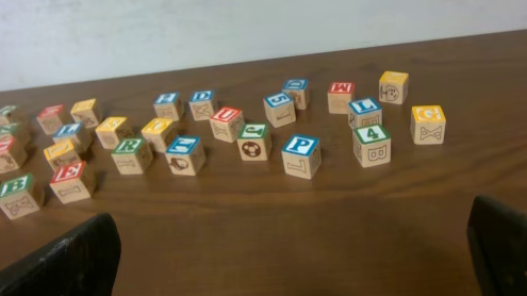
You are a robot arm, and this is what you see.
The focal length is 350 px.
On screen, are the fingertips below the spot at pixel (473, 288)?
No.
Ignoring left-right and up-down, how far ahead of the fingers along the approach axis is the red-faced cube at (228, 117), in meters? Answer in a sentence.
Only counting the approach direction, the red-faced cube at (228, 117) is forward of the fingertip plane by 0.300 m.
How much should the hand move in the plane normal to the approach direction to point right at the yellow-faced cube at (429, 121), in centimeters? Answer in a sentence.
The sideways and vertical offset from the gripper's axis to the yellow-faced cube at (429, 121) is 14.9 cm right and 8.7 cm down.
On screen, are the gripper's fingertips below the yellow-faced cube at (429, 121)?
Yes.
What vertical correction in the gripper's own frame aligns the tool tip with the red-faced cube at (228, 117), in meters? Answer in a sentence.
The gripper's vertical error to the red-faced cube at (228, 117), expressed in its own frame, is 0.108 m down.
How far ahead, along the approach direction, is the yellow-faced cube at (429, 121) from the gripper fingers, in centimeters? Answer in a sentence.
Along the tool axis, the yellow-faced cube at (429, 121) sits beyond the tool tip by 24.7 cm.
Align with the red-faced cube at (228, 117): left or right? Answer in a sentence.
Relative to the gripper, the red-faced cube at (228, 117) is on the left.
